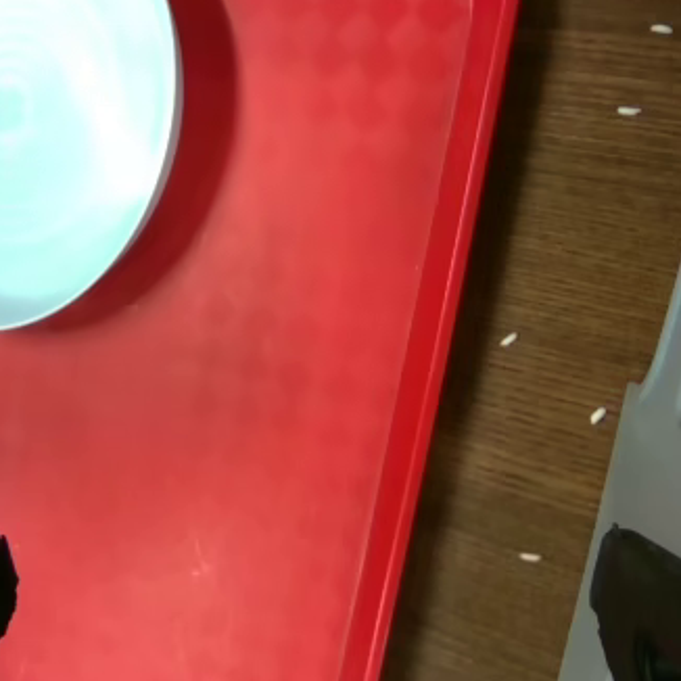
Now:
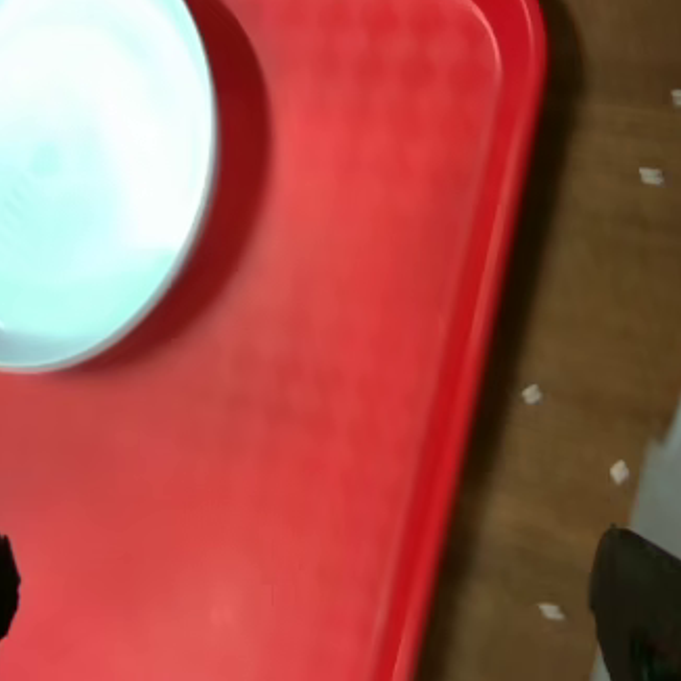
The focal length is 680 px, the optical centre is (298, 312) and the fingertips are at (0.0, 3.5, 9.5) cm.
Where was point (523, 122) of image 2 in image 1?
[496, 58]
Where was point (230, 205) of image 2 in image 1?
[197, 153]
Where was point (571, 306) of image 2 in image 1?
[547, 246]
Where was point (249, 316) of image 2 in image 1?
[219, 272]
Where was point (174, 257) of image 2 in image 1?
[142, 213]
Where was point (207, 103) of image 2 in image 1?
[169, 46]
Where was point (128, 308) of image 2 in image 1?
[93, 265]
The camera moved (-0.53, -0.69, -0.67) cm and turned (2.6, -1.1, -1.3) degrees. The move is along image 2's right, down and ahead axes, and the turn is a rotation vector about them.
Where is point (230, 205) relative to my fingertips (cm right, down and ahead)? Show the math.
Match in image 1: (197, 153)
Lens distortion: small
Corrected for the turn = (197, 153) rotated by (-2.6, 1.1, 1.3) degrees = (214, 184)
Shift in y = 184 - 205 = -21 px
Pixels from centre = 184 - 312 = -128 px
Depth = (focal length * move down - pixels from centre * move ahead) / shift = (680 * (-0.69) - (-128) * (-0.67)) / (-21) = (-469.2 - 85.76) / (-21) = -554.96 / (-21) = 26.4 cm
Right of the camera = (x - centre x) * depth / focal length = (230 - 298) * 26.4 / 680 = -2.6 cm
Down from the camera = (y - centre y) * depth / focal length = (205 - 312) * 26.4 / 680 = -4.2 cm
From the fingertips = (right, down, depth) - fingertips = (-2.6, -4.2, 26.4) - (0.0, 3.5, 9.5) = (-2.6, -7.7, 16.9) cm
Between the fingers? no
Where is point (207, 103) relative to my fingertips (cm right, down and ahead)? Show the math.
Match in image 1: (169, 46)
Lens distortion: small
Corrected for the turn = (169, 46) rotated by (-2.6, 1.1, 1.3) degrees = (190, 79)
Shift in y = 79 - 103 = -24 px
Pixels from centre = 79 - 312 = -233 px
Depth = (focal length * move down - pixels from centre * move ahead) / shift = (680 * (-0.69) - (-233) * (-0.67)) / (-24) = (-469.2 - 156.11) / (-24) = -625.31 / (-24) = 26.1 cm
Right of the camera = (x - centre x) * depth / focal length = (207 - 298) * 26.1 / 680 = -3.5 cm
Down from the camera = (y - centre y) * depth / focal length = (103 - 312) * 26.1 / 680 = -8.0 cm
From the fingertips = (right, down, depth) - fingertips = (-3.5, -8.0, 26.1) - (0.0, 3.5, 9.5) = (-3.5, -11.5, 16.6) cm
Between the fingers? no
